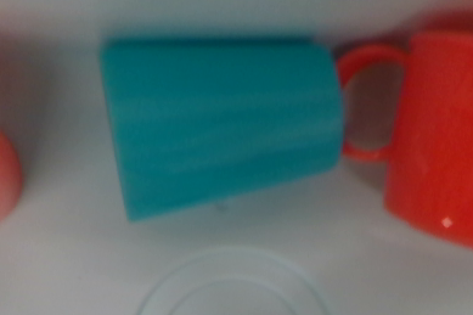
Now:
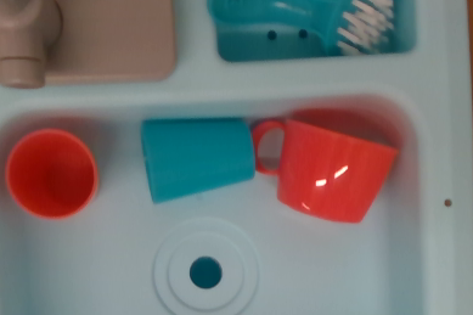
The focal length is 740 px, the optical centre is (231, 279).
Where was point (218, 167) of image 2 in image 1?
[263, 141]
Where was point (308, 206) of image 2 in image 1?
[455, 225]
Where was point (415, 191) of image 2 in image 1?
out of view
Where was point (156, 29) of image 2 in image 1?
out of view
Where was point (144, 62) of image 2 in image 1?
out of view
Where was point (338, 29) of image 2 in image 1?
out of view
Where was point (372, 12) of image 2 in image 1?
out of view
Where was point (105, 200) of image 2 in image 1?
[33, 211]
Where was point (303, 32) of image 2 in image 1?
out of view
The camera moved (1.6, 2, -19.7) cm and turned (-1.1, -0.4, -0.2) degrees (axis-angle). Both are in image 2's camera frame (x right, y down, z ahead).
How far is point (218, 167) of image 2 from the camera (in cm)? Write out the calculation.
In image 1: (263, 141)
Lens distortion: small
Without the rotation = (263, 141) rotated by (1.1, 0.4, 0.2) degrees = (269, 126)
Shift in x = 269 - 218 = 51 px
Pixels from centre = 269 - 231 = 38 px
Depth = (focal length · move right - pixels from centre · move ahead) / shift = (740 · 1.6 - 38 · (-19.7)) / 51 = (1184 - (-748.6)) / 51 = 1932.6 / 51 = 37.9 cm
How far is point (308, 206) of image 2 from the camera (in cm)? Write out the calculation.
In image 1: (455, 225)
Lens distortion: small
Without the rotation = (455, 225) rotated by (1.1, 0.4, 0.2) degrees = (461, 211)
Shift in x = 461 - 308 = 153 px
Pixels from centre = 461 - 231 = 230 px
Depth = (focal length · move right - pixels from centre · move ahead) / shift = (740 · 1.6 - 230 · (-19.7)) / 153 = (1184 - (-4531)) / 153 = 5715 / 153 = 37.4 cm
